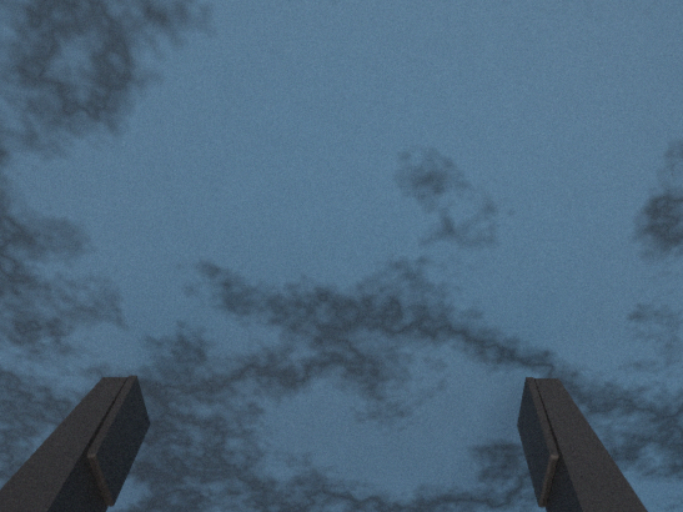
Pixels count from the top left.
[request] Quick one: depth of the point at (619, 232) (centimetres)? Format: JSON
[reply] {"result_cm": 11.1}
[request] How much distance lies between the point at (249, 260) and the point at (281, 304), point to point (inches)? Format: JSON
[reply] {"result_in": 0.5}
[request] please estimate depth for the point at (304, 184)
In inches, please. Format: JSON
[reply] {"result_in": 4.3}
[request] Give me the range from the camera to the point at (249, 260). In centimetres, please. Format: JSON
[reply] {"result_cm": 11.9}
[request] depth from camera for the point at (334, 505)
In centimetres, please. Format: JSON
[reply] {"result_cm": 16.3}
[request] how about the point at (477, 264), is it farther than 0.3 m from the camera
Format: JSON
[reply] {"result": false}
